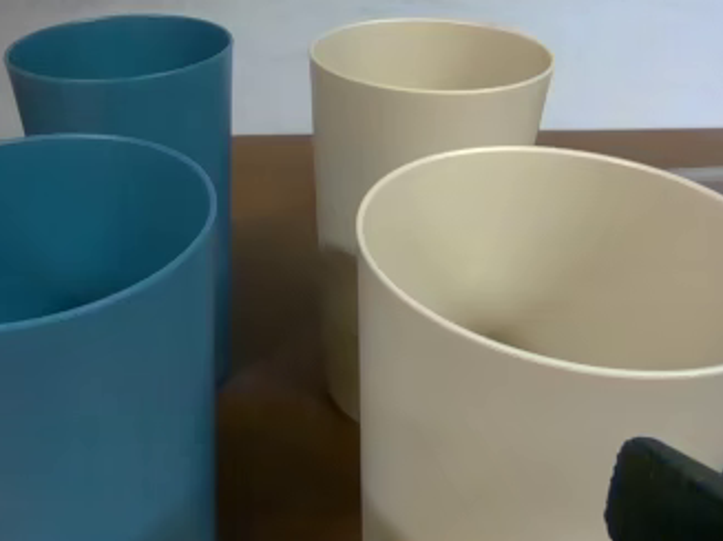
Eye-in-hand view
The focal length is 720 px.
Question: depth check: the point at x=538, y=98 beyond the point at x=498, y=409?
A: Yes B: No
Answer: A: Yes

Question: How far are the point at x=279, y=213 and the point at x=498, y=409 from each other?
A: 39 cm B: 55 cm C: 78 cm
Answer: A: 39 cm

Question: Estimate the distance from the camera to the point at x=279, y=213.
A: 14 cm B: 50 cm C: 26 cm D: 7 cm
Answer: B: 50 cm

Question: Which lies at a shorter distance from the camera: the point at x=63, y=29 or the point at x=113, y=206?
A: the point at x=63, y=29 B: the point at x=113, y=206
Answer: B: the point at x=113, y=206

